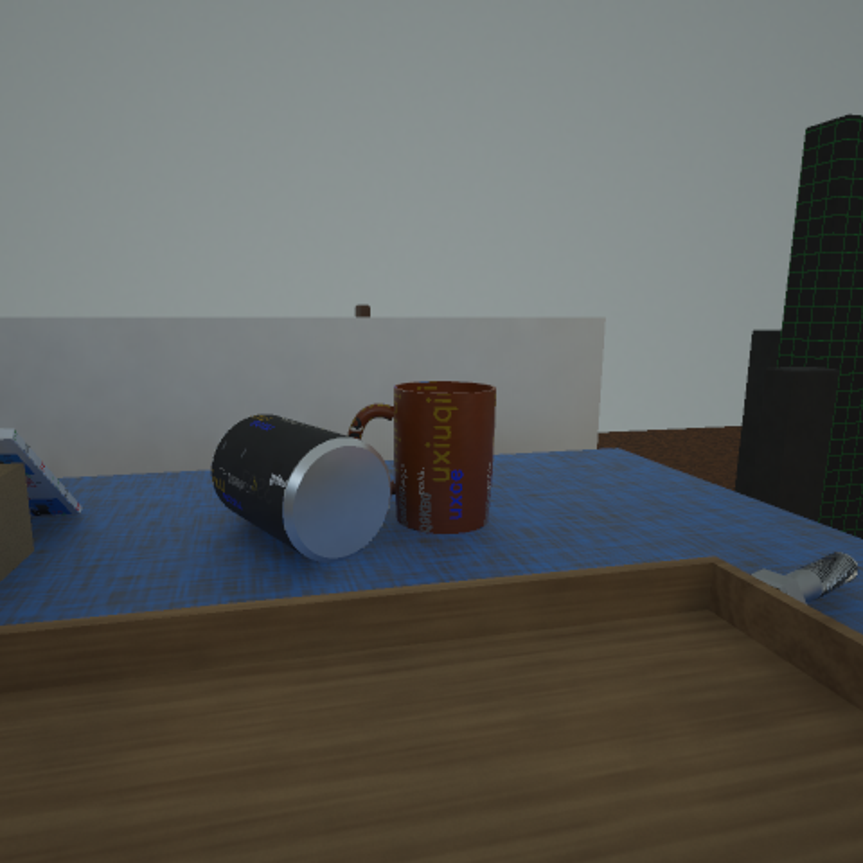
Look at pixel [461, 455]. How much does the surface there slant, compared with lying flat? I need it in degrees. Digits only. 89
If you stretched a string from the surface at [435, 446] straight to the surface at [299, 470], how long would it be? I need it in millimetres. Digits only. 99
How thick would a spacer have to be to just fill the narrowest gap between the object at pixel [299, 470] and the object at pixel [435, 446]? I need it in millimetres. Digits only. 6
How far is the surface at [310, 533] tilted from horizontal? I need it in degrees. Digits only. 89
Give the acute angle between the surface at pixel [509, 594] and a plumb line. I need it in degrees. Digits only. 0
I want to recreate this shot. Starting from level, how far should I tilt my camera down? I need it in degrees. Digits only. 11
